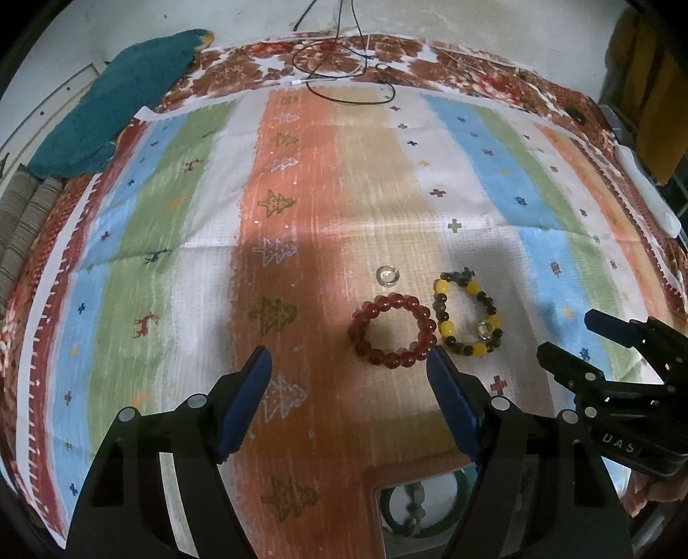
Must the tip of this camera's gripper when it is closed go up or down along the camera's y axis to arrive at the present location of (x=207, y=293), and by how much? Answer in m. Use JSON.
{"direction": "up", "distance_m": 0.025}

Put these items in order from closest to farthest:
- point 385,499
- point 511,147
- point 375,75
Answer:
point 385,499 < point 511,147 < point 375,75

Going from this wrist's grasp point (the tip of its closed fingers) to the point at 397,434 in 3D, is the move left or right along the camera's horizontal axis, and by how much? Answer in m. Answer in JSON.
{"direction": "right", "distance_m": 0.039}

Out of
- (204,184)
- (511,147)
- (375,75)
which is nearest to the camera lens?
(204,184)

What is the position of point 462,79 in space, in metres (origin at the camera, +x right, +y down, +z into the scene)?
(0.325, -0.584, 0.538)

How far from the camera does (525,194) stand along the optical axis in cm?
32.7

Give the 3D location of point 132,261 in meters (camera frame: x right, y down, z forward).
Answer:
(-0.256, -0.026, 0.236)

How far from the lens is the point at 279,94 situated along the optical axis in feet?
1.379

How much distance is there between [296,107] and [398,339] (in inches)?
16.69

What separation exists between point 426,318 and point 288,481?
179mm

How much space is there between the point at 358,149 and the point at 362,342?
26.6cm

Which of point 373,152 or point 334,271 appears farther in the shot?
point 373,152

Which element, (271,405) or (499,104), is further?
(499,104)

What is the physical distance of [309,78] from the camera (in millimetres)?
464

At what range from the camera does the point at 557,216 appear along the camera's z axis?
31.2 centimetres

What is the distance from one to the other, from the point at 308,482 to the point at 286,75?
2.382ft

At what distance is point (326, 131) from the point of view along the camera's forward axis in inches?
13.98

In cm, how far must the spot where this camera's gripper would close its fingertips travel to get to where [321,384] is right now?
8.0

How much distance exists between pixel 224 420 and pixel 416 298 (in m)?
0.199

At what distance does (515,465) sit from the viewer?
0.149ft

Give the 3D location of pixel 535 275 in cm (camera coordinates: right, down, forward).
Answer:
(21.9, -0.9, 25.4)

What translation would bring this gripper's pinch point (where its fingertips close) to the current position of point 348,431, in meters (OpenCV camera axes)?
(0.000, 0.078, 0.049)

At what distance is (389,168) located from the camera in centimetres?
32.1

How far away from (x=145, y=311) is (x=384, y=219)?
274 millimetres

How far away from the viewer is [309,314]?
0.223 meters

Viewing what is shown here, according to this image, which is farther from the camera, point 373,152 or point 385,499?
point 373,152

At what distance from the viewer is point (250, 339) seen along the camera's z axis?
0.206 metres
